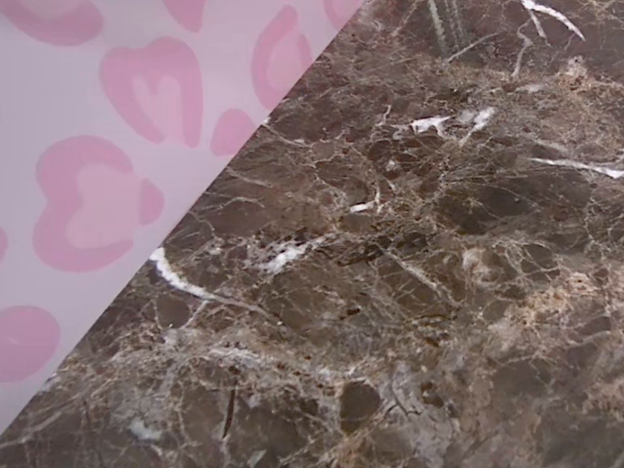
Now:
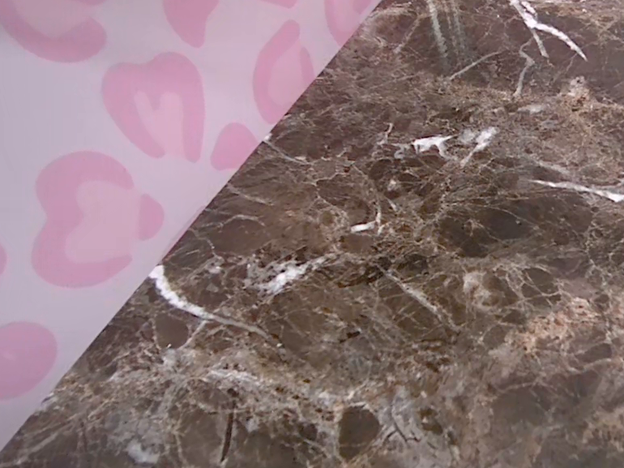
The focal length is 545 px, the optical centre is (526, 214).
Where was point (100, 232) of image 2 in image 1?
[101, 216]
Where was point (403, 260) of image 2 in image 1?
[403, 239]
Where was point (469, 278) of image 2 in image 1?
[468, 255]
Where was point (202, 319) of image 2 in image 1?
[203, 300]
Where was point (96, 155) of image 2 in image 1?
[95, 139]
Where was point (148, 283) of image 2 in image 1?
[149, 265]
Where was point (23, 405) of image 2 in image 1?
[27, 386]
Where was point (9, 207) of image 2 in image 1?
[9, 190]
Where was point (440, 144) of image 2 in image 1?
[438, 125]
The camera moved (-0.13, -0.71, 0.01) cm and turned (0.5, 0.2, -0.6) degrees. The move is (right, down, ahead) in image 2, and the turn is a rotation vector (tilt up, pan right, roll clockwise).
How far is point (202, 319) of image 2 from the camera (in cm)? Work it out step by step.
Match in image 1: (203, 300)
Lens distortion: small, but non-square pixels can throw off triangulation
Estimated depth ≈ 23.1 cm
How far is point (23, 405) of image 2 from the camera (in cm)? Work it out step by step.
Match in image 1: (27, 386)
Lens distortion: small, but non-square pixels can throw off triangulation
Estimated depth ≈ 25.7 cm
